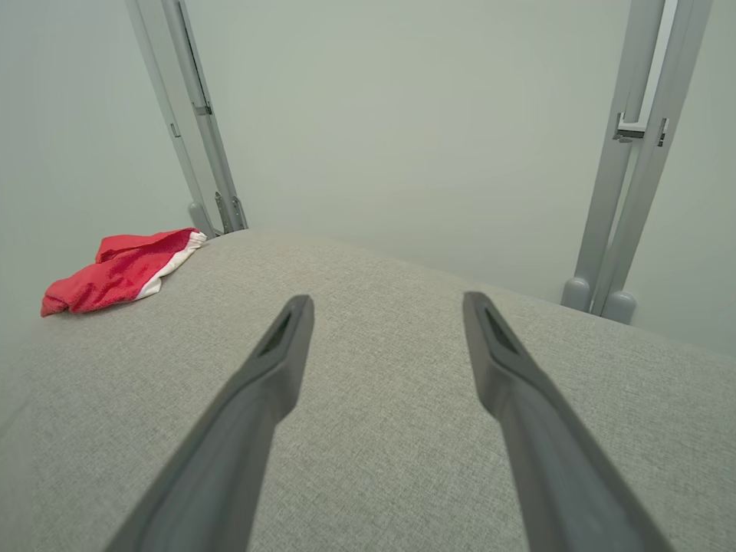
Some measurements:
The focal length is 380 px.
What's the length of the vector from the surface at column 685, row 92 to the garment at column 121, row 269?
Answer: 72.2 centimetres.
At what distance from the camera does the garment at column 121, row 269 appear?
Answer: 47.7 centimetres.
How far is the surface at column 195, row 273 from me, looking through this camera?
Answer: 50.0 centimetres.
From this vantage point, how far off is the surface at column 33, row 327?
Answer: 44.8 centimetres.
